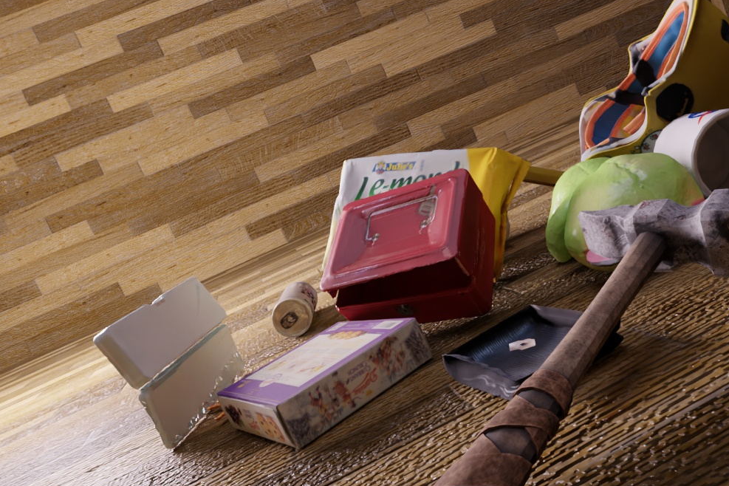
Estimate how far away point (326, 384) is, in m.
0.584
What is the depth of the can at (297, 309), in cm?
96.1
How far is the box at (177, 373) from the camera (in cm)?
72.5
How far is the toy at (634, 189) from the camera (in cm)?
63.7
